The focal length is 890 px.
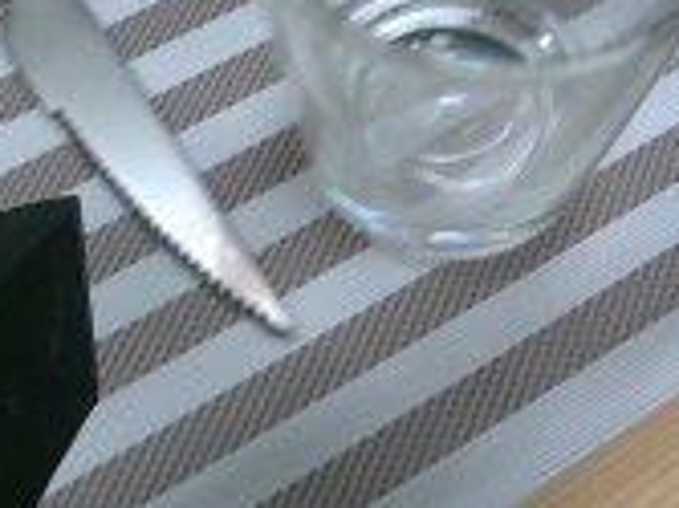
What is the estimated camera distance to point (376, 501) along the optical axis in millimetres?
173

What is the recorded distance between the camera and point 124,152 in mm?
197

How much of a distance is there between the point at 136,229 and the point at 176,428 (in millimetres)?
44

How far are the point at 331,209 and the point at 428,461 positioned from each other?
0.057 metres

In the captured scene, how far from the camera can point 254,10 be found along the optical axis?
0.685ft

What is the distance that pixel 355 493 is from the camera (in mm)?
174

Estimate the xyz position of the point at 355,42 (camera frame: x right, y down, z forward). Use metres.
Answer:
(0.002, -0.027, 0.111)

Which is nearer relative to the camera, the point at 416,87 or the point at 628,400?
the point at 416,87

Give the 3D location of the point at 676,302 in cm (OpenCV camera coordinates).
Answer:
(7.1, 1.0, 18.3)

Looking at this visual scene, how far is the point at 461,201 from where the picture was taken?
15.1 centimetres

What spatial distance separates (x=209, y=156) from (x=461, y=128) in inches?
3.45

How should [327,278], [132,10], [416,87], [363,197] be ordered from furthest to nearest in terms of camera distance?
[132,10]
[327,278]
[363,197]
[416,87]

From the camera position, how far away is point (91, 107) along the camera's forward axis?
0.658 ft

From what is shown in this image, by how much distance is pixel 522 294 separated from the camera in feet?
0.607

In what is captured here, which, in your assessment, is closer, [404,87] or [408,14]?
[404,87]

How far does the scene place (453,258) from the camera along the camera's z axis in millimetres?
188

